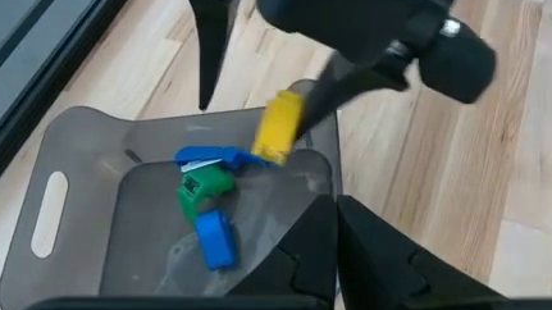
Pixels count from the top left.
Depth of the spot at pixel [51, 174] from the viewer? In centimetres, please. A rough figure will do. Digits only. 28
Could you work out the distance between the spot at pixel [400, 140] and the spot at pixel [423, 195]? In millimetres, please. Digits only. 47
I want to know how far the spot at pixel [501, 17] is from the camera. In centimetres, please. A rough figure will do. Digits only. 34
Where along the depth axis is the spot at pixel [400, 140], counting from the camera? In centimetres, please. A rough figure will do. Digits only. 31
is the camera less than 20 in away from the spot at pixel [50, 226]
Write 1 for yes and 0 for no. 1
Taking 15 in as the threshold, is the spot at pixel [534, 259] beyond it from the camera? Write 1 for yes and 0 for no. 0
